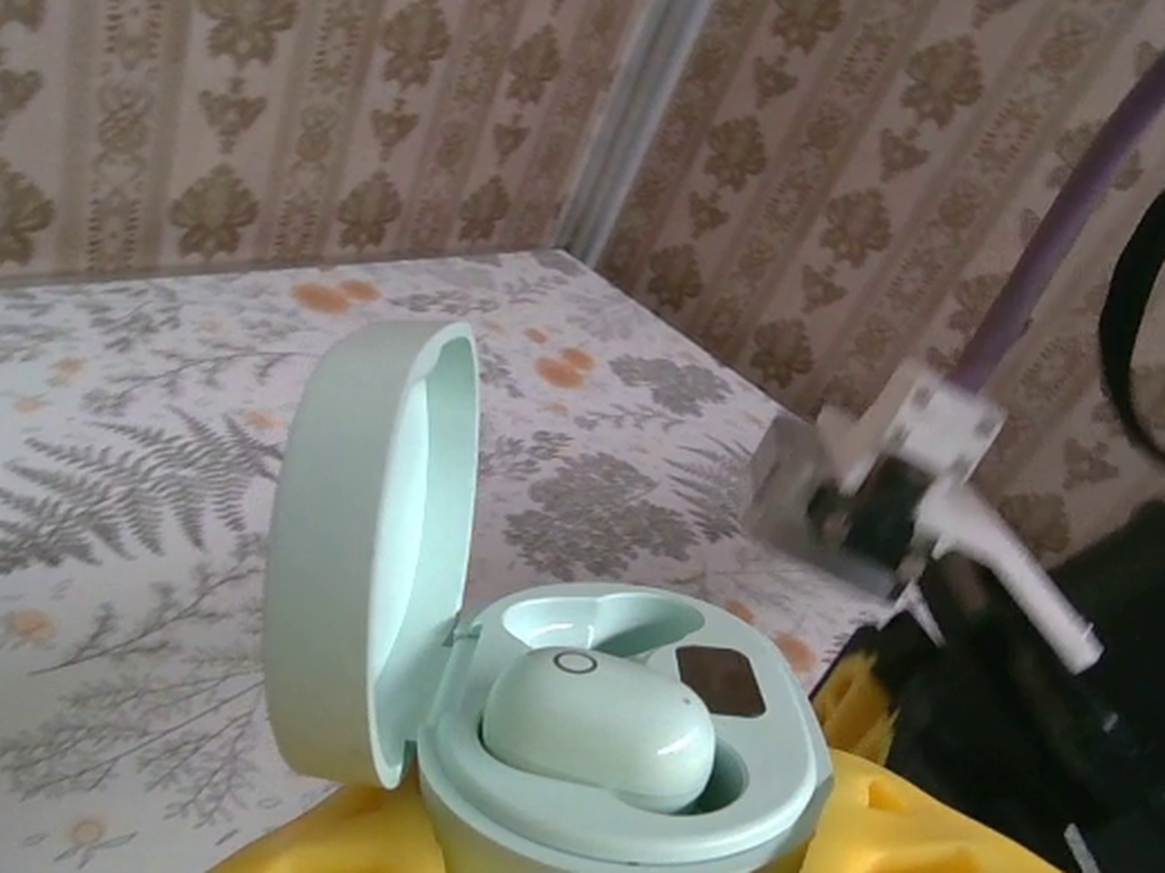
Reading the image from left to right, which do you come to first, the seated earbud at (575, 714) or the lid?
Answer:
the lid
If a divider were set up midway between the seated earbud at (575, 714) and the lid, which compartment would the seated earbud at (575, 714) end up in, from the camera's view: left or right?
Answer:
right
